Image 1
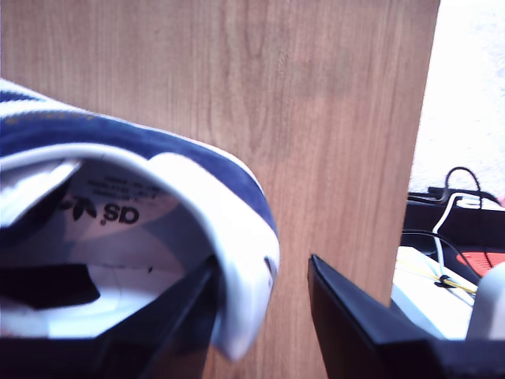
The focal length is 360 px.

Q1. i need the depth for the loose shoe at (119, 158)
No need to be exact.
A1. 123 millimetres

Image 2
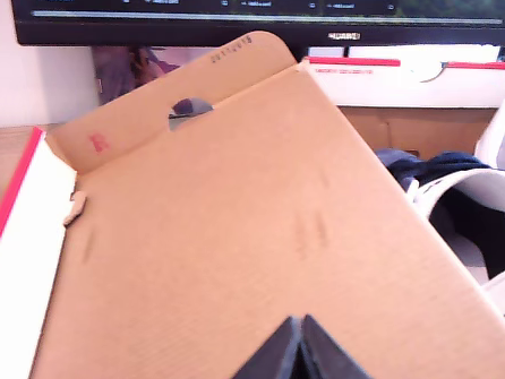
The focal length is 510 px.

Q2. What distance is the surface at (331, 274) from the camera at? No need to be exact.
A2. 202 millimetres

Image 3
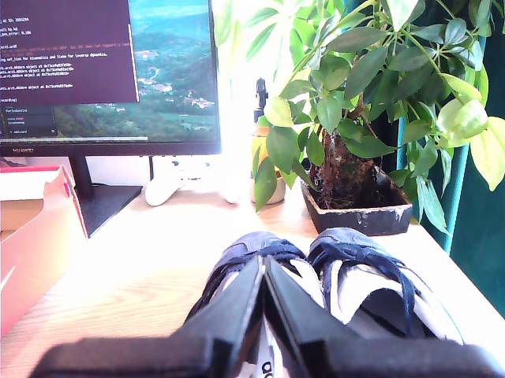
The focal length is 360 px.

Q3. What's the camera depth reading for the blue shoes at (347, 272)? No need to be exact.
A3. 259 millimetres

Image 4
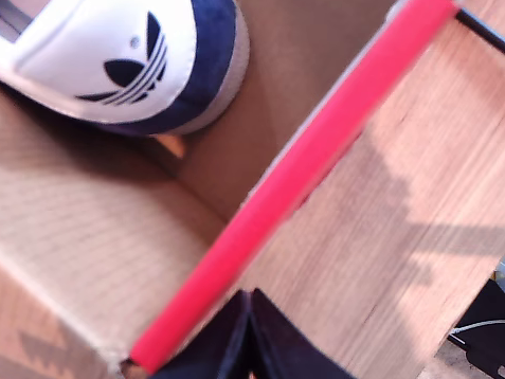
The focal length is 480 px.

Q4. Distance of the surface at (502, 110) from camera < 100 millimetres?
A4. Nope

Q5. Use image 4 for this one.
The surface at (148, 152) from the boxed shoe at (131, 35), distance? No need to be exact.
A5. 79 millimetres

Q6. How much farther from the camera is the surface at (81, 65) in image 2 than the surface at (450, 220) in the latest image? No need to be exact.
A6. 352 millimetres

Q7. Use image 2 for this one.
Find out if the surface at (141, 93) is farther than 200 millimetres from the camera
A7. Yep

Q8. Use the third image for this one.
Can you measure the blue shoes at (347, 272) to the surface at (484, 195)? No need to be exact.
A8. 419 millimetres

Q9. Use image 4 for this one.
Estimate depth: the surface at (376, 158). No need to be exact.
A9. 184 millimetres

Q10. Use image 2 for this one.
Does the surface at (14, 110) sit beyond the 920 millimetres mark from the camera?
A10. Nope

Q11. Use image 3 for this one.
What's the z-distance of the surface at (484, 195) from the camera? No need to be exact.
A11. 560 millimetres

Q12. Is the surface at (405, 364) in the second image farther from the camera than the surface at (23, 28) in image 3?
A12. Nope

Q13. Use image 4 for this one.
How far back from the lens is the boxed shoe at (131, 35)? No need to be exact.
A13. 125 millimetres

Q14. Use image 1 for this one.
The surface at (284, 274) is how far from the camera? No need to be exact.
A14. 215 millimetres

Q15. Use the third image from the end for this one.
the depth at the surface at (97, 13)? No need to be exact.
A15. 419 millimetres

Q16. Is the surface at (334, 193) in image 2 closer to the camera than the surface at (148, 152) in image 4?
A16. Nope

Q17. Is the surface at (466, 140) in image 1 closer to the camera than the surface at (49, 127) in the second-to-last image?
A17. Nope

